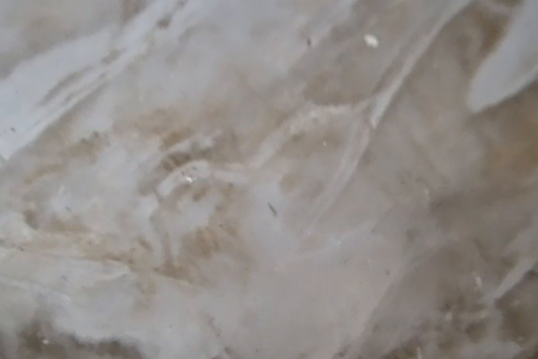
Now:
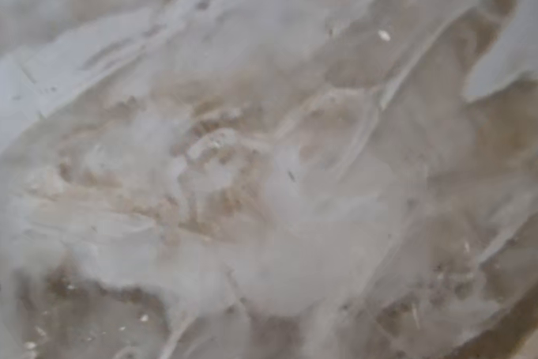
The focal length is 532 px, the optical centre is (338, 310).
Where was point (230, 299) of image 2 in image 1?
[213, 349]
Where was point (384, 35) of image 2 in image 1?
[371, 40]
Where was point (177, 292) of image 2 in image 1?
[156, 343]
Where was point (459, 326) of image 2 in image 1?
out of view
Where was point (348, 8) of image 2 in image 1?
[327, 12]
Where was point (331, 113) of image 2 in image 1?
[314, 136]
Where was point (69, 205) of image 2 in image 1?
[37, 254]
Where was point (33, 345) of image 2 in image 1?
out of view
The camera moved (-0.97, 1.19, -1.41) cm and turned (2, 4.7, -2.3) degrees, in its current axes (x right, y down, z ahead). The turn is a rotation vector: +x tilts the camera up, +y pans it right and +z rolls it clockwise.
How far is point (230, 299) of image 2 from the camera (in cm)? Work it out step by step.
Match in image 1: (213, 349)
Lens distortion: small
Corrected for the turn = (213, 349) rotated by (-2, -4.7, 2.3) degrees = (164, 363)
Disparity in x = 164 - 230 = -66 px
Pixels from centre = 164 - 338 = -174 px
Depth = (focal length · move right - pixels from centre · move ahead) / disparity = (532 · (-0.97) - (-174) · (-1.41)) / (-66) = (-516.04 - 245.34) / (-66) = -761.38 / (-66) = 11.5 cm
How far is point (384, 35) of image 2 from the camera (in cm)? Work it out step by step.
Match in image 1: (371, 40)
Lens distortion: small, but non-square pixels can throw off triangulation
Depth by eye ≈ 10.8 cm
